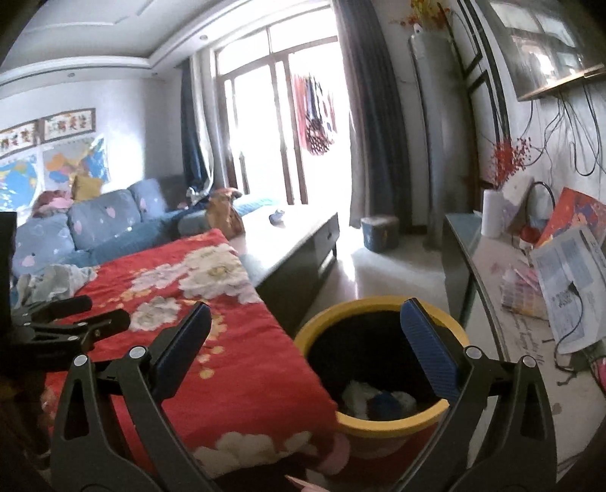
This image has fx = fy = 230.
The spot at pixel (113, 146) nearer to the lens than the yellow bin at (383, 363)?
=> No
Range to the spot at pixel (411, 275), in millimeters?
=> 1415 millimeters
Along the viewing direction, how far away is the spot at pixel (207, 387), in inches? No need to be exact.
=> 8 inches
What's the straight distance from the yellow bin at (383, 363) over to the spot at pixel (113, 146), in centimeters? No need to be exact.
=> 356 centimeters
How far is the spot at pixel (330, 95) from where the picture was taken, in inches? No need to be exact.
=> 100 inches
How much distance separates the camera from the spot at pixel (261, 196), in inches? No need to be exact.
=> 103 inches
